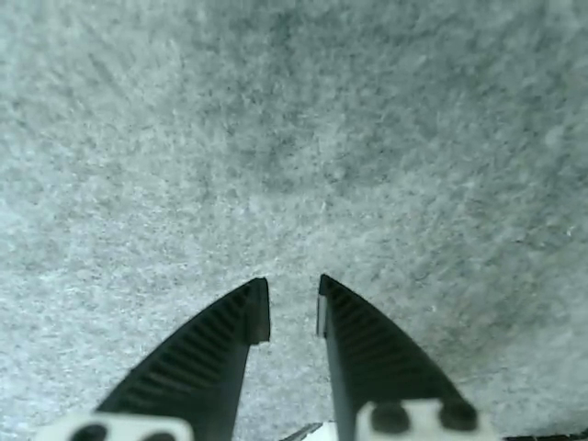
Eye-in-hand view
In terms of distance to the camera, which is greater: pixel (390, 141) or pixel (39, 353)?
pixel (39, 353)
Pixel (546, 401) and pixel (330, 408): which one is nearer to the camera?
pixel (330, 408)
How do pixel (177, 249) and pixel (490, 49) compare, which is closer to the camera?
pixel (490, 49)
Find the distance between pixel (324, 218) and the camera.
roughly 14.9 centimeters
